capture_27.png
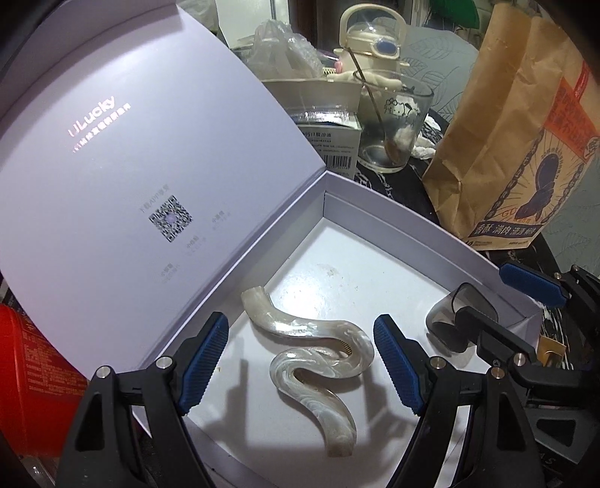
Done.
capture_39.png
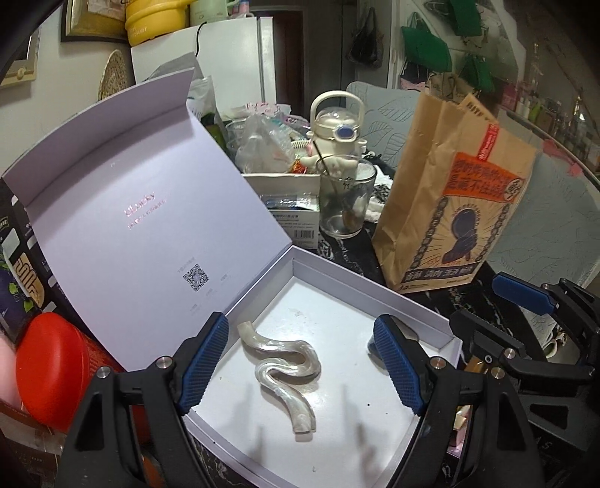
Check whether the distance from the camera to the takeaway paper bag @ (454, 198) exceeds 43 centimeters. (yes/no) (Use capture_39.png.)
no
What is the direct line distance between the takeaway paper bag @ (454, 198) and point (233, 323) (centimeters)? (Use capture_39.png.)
25.2
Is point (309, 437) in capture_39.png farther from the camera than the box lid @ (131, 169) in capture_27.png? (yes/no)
yes
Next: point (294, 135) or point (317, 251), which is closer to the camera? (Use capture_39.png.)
point (317, 251)
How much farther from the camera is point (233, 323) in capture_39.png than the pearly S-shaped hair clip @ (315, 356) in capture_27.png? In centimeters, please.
9.9
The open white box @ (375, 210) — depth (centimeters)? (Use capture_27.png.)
16.8
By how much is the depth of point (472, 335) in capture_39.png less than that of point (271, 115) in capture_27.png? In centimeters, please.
4.4
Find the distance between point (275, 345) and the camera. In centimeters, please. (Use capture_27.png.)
15.9
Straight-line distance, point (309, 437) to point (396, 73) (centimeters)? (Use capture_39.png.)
202.1
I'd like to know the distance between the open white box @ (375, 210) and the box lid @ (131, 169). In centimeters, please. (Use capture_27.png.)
16.7
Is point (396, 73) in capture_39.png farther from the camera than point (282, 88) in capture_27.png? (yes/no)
yes
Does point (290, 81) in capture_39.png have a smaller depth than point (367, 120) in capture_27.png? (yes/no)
no
